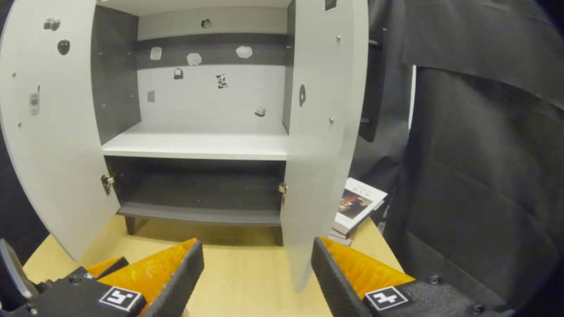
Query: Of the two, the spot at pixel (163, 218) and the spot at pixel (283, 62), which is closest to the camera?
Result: spot at pixel (163, 218)
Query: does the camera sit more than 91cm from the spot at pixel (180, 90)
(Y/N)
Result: N
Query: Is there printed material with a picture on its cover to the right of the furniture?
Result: Yes, printed material with a picture on its cover is visible to the right of the furniture.
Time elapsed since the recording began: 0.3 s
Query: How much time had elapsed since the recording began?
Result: The time elapsed since the recording began was 0.3 s.
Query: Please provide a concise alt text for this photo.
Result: An open white and grey cabinet stands on a light wooden surface, with orange and black gripper fingers in the foreground.
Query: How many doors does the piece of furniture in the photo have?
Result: It has two doors.
